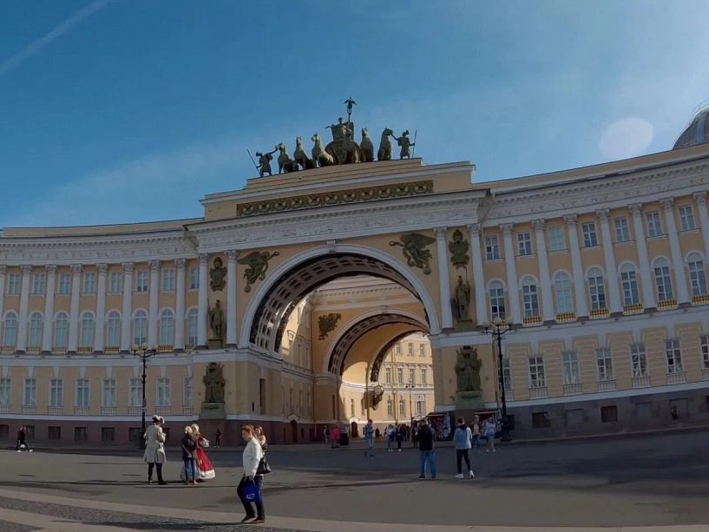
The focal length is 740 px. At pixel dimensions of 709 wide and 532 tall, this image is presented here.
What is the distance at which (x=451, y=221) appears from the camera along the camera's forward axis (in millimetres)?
50625

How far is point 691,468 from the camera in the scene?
19.6 metres

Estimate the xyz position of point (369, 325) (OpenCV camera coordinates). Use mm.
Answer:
(1493, 5978, 75242)

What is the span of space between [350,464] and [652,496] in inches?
627

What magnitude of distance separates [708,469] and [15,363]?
51565 millimetres

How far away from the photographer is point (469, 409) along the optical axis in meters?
46.5

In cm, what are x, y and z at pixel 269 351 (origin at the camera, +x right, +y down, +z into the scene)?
(-667, 666, 5818)

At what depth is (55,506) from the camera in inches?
643

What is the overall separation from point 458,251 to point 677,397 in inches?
640

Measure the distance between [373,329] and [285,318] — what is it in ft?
63.0

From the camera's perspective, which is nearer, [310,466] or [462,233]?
[310,466]

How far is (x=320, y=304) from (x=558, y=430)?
33.0 metres

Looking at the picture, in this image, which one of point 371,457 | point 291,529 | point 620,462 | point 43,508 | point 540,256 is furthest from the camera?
point 540,256

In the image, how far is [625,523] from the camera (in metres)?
12.1

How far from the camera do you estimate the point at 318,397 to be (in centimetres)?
7267

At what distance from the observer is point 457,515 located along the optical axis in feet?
46.8

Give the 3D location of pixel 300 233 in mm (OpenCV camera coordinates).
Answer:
(-3899, -2328, 53786)

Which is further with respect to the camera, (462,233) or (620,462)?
(462,233)

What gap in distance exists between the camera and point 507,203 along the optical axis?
50.5m

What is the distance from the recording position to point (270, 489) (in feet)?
66.6

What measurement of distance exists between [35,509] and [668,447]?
21.2 meters

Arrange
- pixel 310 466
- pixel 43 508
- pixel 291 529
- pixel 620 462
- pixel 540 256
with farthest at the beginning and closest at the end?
pixel 540 256, pixel 310 466, pixel 620 462, pixel 43 508, pixel 291 529

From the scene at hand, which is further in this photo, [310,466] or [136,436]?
[136,436]
